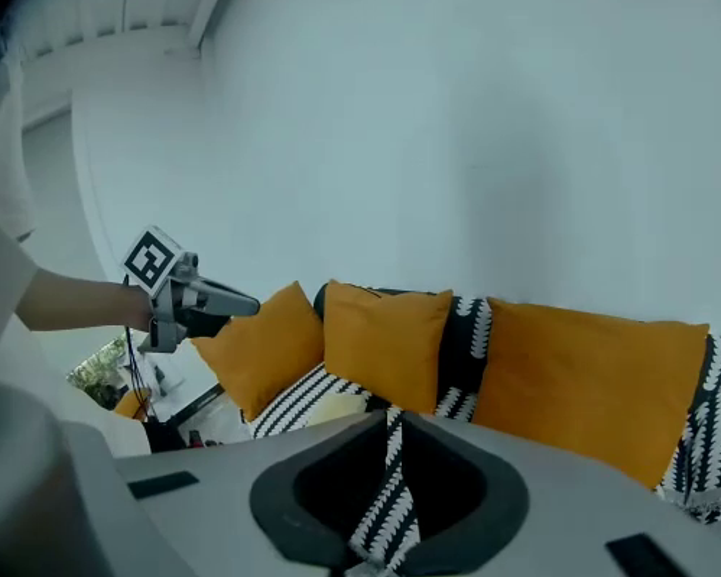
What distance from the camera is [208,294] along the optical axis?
27.5 centimetres

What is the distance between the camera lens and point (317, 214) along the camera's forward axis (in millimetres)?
975

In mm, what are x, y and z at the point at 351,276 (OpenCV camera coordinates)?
(-39, -51, 970)

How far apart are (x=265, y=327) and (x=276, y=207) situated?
0.692 metres

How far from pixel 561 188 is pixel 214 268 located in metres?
1.860

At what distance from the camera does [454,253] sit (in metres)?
0.605

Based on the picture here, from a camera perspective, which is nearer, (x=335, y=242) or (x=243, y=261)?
(x=335, y=242)

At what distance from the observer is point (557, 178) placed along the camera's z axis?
0.343 meters

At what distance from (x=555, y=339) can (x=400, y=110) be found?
0.713 meters

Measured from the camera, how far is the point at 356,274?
3.101 ft

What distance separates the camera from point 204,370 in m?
1.504

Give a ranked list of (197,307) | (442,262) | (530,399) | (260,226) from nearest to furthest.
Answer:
(197,307)
(530,399)
(442,262)
(260,226)

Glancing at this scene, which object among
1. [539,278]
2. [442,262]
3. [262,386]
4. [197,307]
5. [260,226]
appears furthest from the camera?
[260,226]

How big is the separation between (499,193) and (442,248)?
0.740 ft

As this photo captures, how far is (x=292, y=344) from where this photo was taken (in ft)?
3.092

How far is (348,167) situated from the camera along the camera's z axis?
2.465ft

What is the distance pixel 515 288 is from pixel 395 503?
638mm

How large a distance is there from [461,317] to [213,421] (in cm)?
181.2

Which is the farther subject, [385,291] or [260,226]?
[260,226]

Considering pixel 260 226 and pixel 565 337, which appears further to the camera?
pixel 260 226

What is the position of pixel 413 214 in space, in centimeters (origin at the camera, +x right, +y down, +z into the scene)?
(16.2, -23.1, 65.0)

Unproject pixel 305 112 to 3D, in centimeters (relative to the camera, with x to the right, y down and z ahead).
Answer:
(-24.8, -73.3, 78.7)

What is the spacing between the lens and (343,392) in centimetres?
78.7
